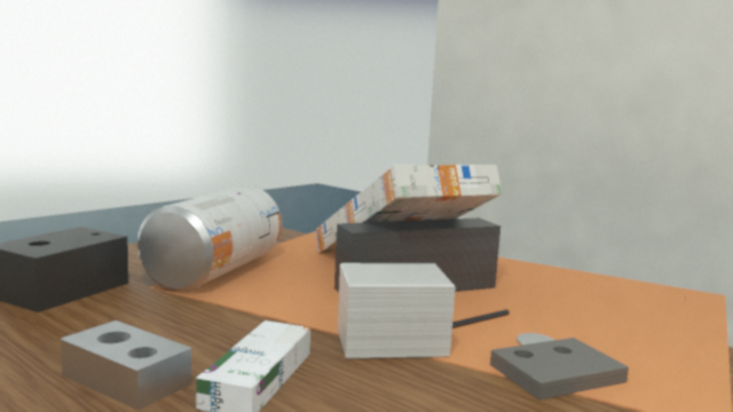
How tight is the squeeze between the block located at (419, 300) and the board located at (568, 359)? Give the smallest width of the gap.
approx. 0.025 metres

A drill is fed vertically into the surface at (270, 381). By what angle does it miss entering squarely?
approx. 90°

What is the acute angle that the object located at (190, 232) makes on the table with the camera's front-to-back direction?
approx. 18°

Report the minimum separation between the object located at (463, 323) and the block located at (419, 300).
approx. 0.005 metres

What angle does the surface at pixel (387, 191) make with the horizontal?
approx. 90°

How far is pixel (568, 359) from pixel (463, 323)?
approx. 0.088 metres

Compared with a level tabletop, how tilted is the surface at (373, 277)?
approx. 0°

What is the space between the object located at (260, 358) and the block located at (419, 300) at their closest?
approx. 0.021 metres

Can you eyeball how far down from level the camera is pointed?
approx. 11°

